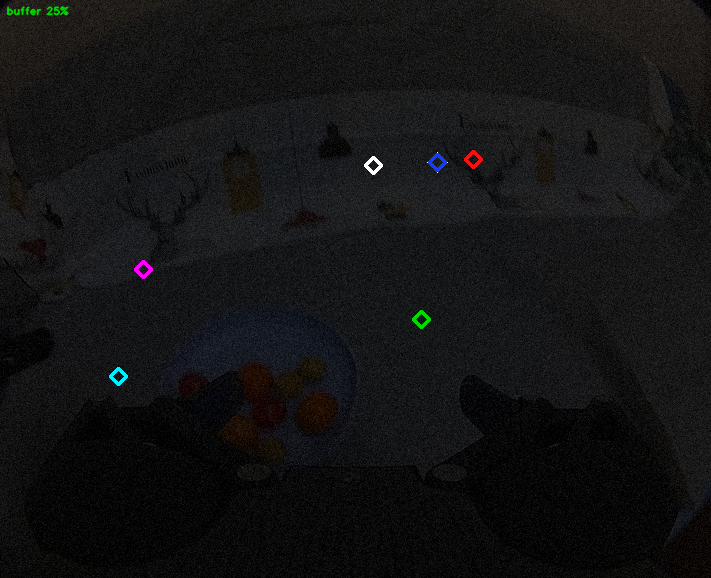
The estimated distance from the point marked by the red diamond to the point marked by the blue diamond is 78 millimeters.
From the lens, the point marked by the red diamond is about 581 millimeters away.
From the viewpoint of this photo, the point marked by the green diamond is 378 millimeters away.
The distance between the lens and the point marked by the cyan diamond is 325 millimeters.
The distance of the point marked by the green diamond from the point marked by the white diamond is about 326 millimeters.
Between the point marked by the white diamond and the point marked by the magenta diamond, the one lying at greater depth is the point marked by the white diamond.
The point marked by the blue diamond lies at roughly 575 millimeters from the camera.
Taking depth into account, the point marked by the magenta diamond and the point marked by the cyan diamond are 212 millimeters apart.
